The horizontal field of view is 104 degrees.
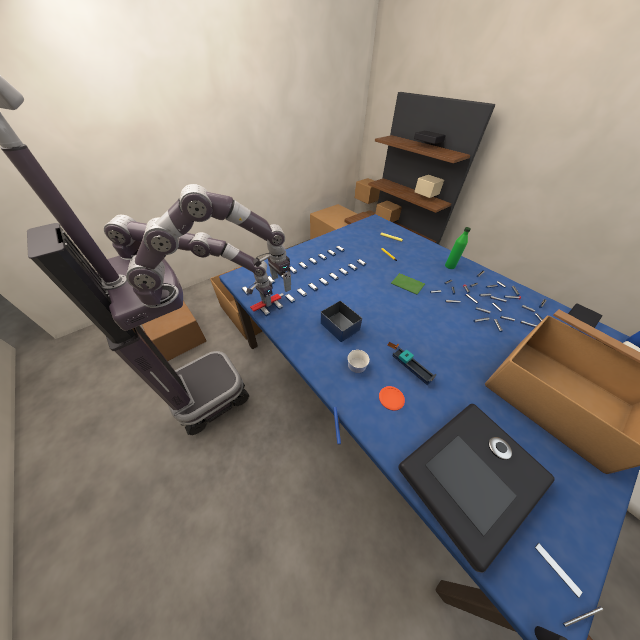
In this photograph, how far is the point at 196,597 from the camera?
117.4cm

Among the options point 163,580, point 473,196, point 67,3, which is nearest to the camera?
point 163,580

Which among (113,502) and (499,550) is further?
(113,502)

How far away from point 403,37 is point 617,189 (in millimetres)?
2139

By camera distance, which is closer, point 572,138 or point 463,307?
point 463,307

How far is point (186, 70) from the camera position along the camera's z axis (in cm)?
174.1

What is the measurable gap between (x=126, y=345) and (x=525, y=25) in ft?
10.121

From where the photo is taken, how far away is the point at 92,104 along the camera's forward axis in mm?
1569

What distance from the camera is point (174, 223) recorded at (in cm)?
76.4

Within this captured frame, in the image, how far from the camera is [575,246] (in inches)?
77.59

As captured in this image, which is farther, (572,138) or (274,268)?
(572,138)

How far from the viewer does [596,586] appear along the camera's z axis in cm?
69.8

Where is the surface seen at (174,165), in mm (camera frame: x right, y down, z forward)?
(-1171, -1243, 2007)

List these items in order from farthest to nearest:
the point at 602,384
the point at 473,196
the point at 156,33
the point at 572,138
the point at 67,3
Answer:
the point at 473,196, the point at 572,138, the point at 156,33, the point at 67,3, the point at 602,384

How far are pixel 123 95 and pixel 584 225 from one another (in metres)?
3.369

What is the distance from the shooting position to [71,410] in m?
1.765

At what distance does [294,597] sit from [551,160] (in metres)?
3.181

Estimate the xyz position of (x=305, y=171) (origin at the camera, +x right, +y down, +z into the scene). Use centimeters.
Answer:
(-16.1, -165.0, 277.2)

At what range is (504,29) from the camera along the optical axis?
174.9cm

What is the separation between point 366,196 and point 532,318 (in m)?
2.350

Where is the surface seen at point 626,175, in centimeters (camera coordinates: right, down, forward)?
(199.9, -94.2, 162.7)

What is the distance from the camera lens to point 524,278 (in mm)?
2344

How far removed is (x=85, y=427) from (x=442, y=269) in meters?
2.650
